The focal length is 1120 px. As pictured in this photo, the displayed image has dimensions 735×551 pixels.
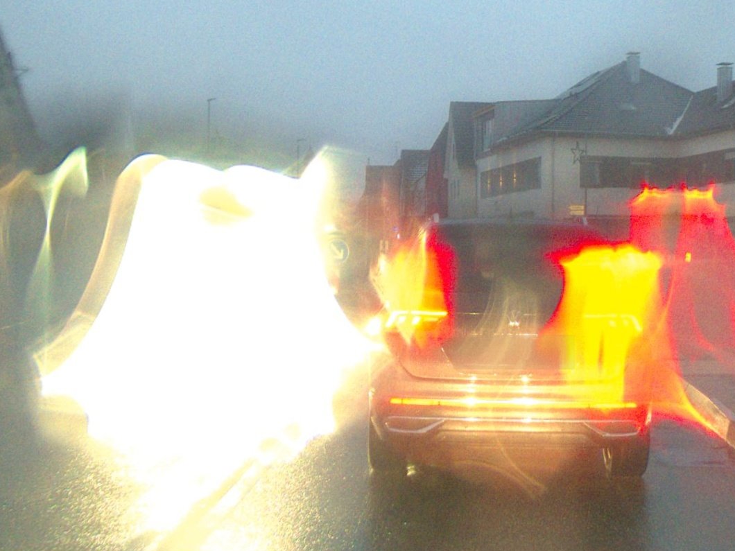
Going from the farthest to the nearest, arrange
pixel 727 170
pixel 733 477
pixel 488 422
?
pixel 727 170 > pixel 733 477 > pixel 488 422

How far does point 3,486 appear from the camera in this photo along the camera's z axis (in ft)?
22.3

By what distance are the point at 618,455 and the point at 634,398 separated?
704 millimetres

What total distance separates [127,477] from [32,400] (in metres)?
3.15

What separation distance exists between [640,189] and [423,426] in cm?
5906

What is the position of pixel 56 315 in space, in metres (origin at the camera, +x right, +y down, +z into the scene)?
(-5.12, 0.61, 19.04)

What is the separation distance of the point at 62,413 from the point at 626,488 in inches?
193

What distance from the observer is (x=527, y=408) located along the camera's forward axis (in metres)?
6.35

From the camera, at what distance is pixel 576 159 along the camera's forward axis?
62.7m

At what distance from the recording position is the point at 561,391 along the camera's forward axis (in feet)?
20.9

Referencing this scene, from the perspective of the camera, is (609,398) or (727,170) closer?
(609,398)

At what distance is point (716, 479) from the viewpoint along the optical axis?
6890 mm

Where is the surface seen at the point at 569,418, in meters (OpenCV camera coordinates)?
(1.15, 0.78, 6.36)

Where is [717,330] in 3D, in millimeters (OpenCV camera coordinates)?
(5077, 770, 15972)

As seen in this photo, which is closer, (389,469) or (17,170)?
(389,469)

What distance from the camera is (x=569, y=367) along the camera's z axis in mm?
6440

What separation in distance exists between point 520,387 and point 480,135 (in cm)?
143

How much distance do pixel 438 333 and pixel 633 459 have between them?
1.33 m

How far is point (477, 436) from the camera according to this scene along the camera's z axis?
6434mm

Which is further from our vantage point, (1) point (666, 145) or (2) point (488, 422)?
(1) point (666, 145)

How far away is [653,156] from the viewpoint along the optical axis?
63.3 m

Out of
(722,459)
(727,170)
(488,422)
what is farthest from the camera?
(727,170)

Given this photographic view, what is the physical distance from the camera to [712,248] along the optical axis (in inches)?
2210
